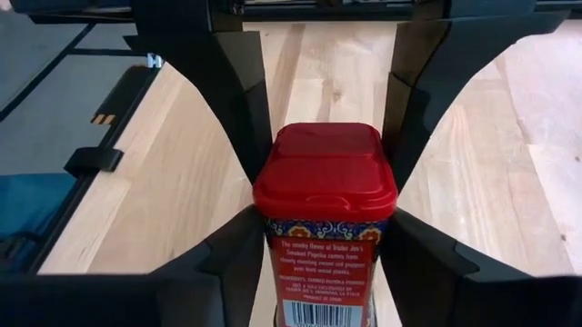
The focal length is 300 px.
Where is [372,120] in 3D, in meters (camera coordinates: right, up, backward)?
(0.084, 0.048, -0.310)

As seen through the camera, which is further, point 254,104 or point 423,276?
point 254,104

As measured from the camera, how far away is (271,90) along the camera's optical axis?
1.152ft

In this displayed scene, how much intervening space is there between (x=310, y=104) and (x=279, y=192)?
9.93 inches

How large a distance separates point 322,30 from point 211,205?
11.50 inches

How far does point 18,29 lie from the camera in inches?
92.42

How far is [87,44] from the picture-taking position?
2130mm

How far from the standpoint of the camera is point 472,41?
0.265 ft

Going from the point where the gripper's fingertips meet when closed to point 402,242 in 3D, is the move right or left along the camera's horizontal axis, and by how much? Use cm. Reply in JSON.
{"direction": "right", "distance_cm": 2.0}

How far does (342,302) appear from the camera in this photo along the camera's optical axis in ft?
0.375

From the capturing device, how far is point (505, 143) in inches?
10.96

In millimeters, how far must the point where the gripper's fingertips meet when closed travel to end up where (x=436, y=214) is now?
176

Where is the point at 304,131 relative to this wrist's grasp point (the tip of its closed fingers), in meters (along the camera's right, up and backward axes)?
(-0.006, 0.032, -0.009)

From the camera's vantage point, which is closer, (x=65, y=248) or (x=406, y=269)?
(x=406, y=269)

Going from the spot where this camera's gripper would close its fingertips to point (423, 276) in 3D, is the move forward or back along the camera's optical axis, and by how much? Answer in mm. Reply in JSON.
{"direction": "back", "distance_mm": 37}

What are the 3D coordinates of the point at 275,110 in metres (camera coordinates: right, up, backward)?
(-0.020, 0.062, -0.331)

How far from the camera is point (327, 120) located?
0.316 m

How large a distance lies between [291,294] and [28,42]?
3068 millimetres

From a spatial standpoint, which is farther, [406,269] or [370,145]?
[370,145]

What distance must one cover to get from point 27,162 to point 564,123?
203.7 cm

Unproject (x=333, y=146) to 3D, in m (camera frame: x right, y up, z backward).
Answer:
(0.015, 0.007, -0.108)

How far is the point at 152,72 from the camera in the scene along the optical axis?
39.5 centimetres

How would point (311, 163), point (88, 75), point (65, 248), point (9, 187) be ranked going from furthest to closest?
point (88, 75) > point (9, 187) > point (65, 248) > point (311, 163)

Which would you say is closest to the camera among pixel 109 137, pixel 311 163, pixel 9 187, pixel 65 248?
pixel 311 163

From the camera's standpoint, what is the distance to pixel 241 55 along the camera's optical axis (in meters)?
0.100

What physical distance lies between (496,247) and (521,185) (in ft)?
0.218

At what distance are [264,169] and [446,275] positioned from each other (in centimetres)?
6.3
